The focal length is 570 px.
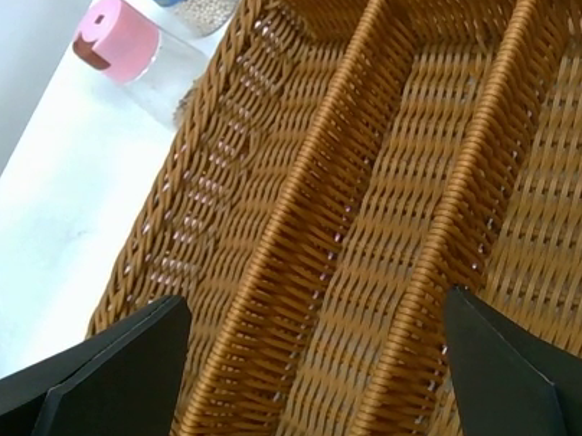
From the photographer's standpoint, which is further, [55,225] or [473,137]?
[55,225]

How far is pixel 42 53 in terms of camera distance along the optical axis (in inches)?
27.58

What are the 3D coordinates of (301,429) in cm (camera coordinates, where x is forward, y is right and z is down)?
(28.7, 0.6, 10.8)

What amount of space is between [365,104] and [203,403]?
0.565 feet

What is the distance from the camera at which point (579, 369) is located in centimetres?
8.6

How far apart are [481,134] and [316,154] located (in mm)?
86

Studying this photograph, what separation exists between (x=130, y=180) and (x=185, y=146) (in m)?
0.151

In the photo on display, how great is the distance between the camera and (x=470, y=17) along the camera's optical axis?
0.955 ft

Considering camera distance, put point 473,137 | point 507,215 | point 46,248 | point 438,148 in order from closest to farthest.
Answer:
point 473,137, point 507,215, point 438,148, point 46,248

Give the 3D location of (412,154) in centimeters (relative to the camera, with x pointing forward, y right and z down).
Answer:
(31.0, 6.7, -3.5)

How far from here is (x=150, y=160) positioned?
474mm

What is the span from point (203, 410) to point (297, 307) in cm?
6.9

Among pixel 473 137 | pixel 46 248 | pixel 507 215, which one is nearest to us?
pixel 473 137

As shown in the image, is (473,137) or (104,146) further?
(104,146)

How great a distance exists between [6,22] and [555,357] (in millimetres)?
724

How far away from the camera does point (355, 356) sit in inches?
11.23

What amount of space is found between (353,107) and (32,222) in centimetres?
38.4

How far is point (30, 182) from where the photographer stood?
0.588 meters

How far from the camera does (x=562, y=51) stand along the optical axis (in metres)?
0.268

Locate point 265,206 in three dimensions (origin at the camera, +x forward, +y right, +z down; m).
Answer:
(0.358, -0.015, -0.007)

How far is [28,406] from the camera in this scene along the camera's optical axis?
0.078m

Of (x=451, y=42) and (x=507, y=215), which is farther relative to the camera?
(x=451, y=42)

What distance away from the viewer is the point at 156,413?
0.123m
